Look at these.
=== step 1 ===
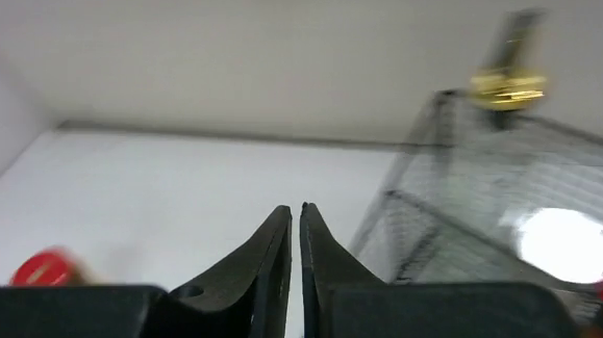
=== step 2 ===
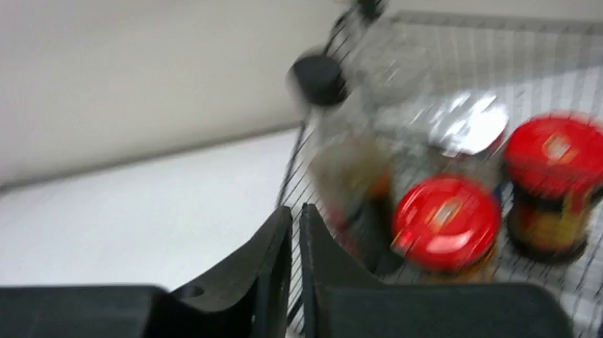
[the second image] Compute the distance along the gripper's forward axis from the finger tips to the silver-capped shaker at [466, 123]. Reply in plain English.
Measured along the approach axis, the fingertips are short of the silver-capped shaker at [466, 123] by 5.0in.

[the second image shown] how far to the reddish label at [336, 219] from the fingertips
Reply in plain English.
The distance separating the reddish label at [336, 219] from the fingertips is 5.8in.

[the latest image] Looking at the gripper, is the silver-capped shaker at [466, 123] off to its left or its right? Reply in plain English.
With respect to the fingers, the silver-capped shaker at [466, 123] is located on the right.

